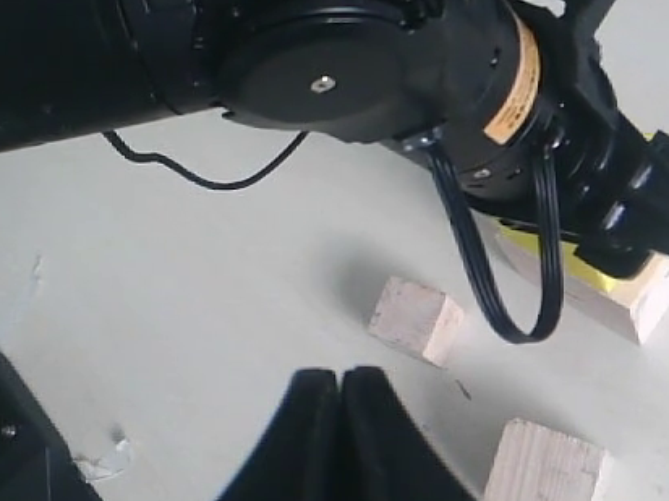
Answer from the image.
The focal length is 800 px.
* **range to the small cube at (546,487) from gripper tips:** 0.318 meters
